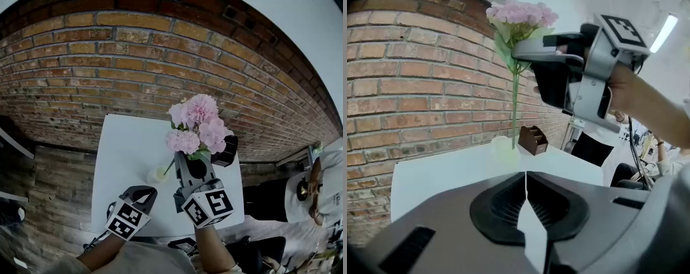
Compute the depth of the point at [490, 121] in camera coordinates.
A: 301 millimeters B: 513 millimeters
B
Compute the depth of the point at [527, 211] in camera coordinates.
A: 827 millimeters B: 457 millimeters C: 1497 millimeters D: 253 millimeters
D
Compute the depth of the point at [518, 94] in camera coordinates.
A: 398 millimeters B: 584 millimeters
B
Compute the depth of the point at [494, 48] in camera coordinates.
A: 580 millimeters B: 968 millimeters C: 1614 millimeters D: 348 millimeters
D
Compute the depth of the point at [611, 100] in camera coordinates.
A: 39 millimeters B: 77 millimeters
B
Compute the depth of the point at [542, 113] in camera coordinates.
A: 1314 millimeters B: 1897 millimeters C: 910 millimeters
C
Is the point at [589, 50] less than 30 millimeters from the camera?
A: No B: Yes
A
